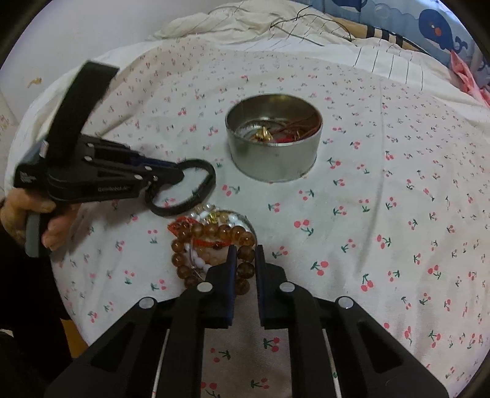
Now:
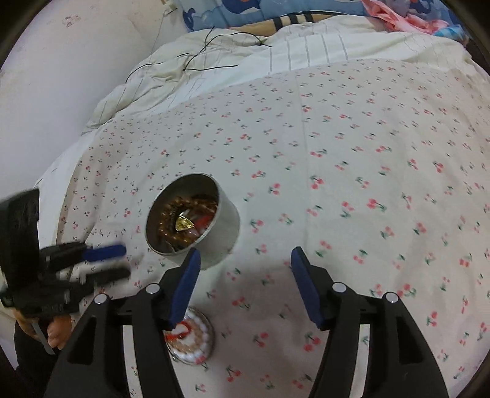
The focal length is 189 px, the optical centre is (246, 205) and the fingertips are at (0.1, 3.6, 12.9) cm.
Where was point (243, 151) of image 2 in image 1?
[326, 108]
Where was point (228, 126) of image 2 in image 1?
[312, 85]
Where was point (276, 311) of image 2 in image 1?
[342, 243]
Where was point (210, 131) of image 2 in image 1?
[295, 81]
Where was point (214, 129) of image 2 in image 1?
[299, 82]
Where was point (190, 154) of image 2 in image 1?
[272, 89]
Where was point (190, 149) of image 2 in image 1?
[272, 86]
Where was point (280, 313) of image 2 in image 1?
[345, 247]
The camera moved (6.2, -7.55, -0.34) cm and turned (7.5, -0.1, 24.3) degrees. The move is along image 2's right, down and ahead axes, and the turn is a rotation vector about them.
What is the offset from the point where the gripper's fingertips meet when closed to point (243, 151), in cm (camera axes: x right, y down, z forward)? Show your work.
Same point in image 1: (326, 108)
Lens distortion: too large to triangulate
Depth by eye ≈ 26.1 cm
Right of the camera = (x - centre x) × depth / focal length = (243 - 246) × 26.1 / 189 = -0.4 cm
Down from the camera = (y - centre y) × depth / focal length = (151 - 205) × 26.1 / 189 = -7.5 cm
Offset = (right, down, depth) - fingertips = (-0.4, -7.5, 26.1) - (0.1, 3.6, 12.9) = (-0.5, -11.1, 13.2) cm
Would closing now pinch that exact spot? no
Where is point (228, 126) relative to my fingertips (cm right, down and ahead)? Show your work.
Same point in image 1: (312, 85)
Lens distortion: too large to triangulate
Depth by eye ≈ 31.1 cm
Right of the camera ≈ -3.2 cm
Down from the camera ≈ -13.9 cm
Offset = (right, down, depth) - fingertips = (-3.2, -13.9, 31.1) - (0.1, 3.6, 12.9) = (-3.3, -17.5, 18.2) cm
Would closing now pinch that exact spot? no
